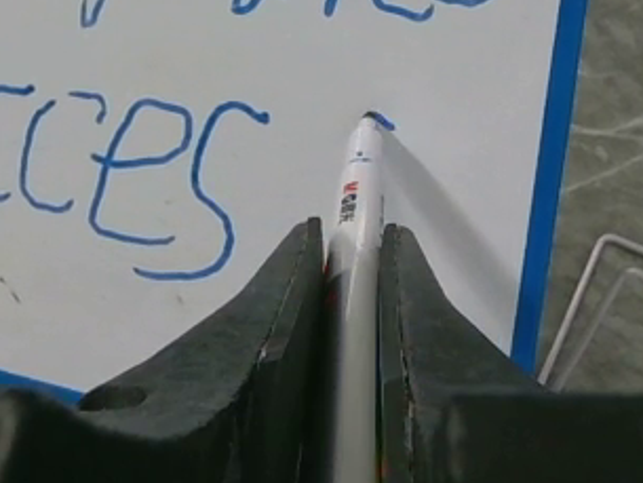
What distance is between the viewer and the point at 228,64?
0.215 m

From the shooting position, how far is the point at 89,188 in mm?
237

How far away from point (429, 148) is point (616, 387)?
0.907 feet

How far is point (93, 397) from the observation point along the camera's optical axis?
0.081 meters

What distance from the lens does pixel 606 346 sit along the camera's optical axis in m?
0.432

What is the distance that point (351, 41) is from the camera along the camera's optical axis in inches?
7.98

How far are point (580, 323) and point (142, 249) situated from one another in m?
0.277

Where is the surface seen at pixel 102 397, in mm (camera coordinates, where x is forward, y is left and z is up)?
(80, 20, -14)

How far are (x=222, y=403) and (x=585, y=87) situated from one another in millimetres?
432

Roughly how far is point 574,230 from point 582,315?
0.150ft

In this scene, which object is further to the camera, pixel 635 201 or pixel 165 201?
pixel 635 201

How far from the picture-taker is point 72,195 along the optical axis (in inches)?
9.44

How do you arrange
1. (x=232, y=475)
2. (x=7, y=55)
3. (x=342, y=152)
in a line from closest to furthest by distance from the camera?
1. (x=232, y=475)
2. (x=342, y=152)
3. (x=7, y=55)

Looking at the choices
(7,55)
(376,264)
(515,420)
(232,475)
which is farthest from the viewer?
(7,55)

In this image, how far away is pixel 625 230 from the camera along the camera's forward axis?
443 millimetres

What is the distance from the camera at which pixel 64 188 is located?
0.240 meters

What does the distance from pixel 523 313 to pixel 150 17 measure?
0.124 m

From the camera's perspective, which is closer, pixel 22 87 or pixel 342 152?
pixel 342 152

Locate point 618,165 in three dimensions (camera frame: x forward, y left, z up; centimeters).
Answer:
(45.1, -16.6, 4.2)

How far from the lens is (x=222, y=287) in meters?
0.230

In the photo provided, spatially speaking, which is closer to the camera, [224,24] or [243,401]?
[243,401]

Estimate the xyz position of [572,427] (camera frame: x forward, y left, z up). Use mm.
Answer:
(34, -10, -8)
